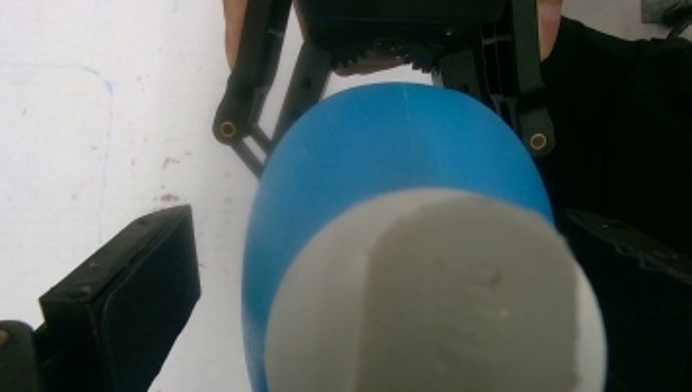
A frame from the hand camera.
(1) distance from camera to the surface at x=663, y=352? No need to be exact.
Solution: 8 centimetres
(2) Which of the surface at x=471, y=0 and the surface at x=234, y=295 is at the front, depth-wise?
Solution: the surface at x=471, y=0
(3) For the surface at x=214, y=212 and the surface at x=683, y=346, whose distance to the camera is larger?
Solution: the surface at x=214, y=212
(4) Is the surface at x=30, y=181 out past 26 centimetres from the camera? (yes/no)
Solution: yes
